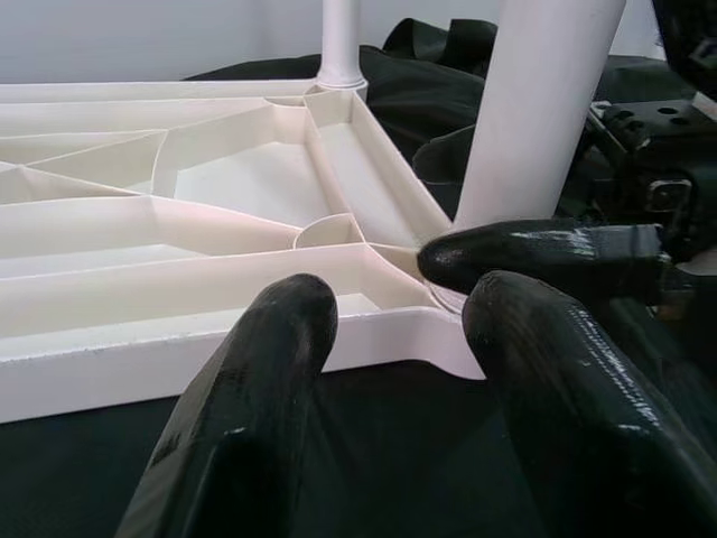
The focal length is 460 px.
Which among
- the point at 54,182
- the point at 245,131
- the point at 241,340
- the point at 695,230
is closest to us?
the point at 241,340

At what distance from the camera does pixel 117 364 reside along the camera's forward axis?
170mm

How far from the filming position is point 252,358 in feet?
0.219

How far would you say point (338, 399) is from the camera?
0.632 ft

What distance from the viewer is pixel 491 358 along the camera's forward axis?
87 mm

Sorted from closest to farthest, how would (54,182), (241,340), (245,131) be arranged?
(241,340) → (54,182) → (245,131)

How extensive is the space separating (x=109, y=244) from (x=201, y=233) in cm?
4.9

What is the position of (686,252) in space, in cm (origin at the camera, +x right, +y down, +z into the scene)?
(10.3, -0.5, 14.9)

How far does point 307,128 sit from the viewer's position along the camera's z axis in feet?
1.155

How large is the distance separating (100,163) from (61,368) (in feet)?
0.486

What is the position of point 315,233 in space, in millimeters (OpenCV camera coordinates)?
(-23, -17, 219)

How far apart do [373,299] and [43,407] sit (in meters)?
0.139

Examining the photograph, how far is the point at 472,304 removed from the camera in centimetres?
9.7

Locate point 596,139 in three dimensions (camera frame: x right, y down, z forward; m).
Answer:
(0.082, -0.046, 0.165)

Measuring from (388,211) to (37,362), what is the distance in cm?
18.0

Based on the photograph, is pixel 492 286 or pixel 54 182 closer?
pixel 492 286

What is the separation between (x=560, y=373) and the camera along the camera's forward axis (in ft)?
0.211

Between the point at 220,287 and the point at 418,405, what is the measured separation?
98 millimetres

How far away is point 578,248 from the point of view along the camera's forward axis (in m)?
0.139

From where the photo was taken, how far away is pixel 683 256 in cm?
15.0

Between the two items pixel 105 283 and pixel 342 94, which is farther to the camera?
pixel 342 94

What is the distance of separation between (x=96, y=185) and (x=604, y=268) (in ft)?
0.770

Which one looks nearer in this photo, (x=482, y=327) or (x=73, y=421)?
(x=482, y=327)
